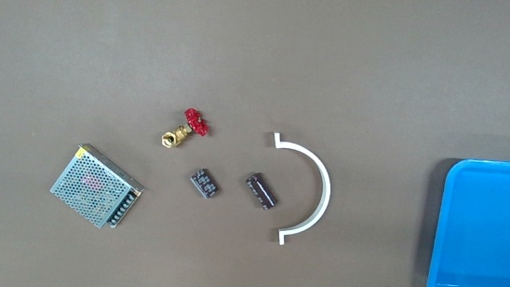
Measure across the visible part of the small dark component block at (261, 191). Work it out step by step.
Actual size ≈ 6.3 cm
Opposite edges: (252, 175), (270, 207)
Size in the image = √((270 - 252)² + (207 - 175)²) = 37 px
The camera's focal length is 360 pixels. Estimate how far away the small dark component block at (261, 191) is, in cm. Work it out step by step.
Depth = focal length × actual size / size in the image = 360 × 6.3 / 37 = 61.3 cm
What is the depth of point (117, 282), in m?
0.689
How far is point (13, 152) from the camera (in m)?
0.649
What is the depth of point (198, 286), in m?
0.685
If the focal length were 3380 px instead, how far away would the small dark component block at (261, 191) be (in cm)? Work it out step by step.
Depth = focal length × actual size / size in the image = 3380 × 6.3 / 37 = 575.5 cm
